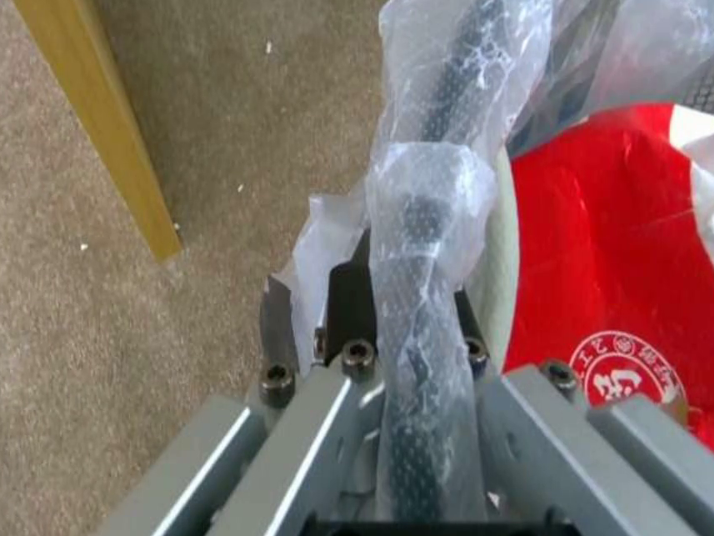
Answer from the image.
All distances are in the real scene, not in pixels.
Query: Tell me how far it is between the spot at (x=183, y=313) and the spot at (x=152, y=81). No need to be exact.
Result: About 0.21 m
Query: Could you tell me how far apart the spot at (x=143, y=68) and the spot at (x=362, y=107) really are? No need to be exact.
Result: About 0.24 m
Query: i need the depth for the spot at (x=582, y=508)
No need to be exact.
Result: About 0.06 m
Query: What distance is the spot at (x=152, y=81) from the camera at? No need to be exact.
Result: About 0.43 m
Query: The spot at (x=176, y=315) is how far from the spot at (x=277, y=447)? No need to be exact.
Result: About 0.33 m
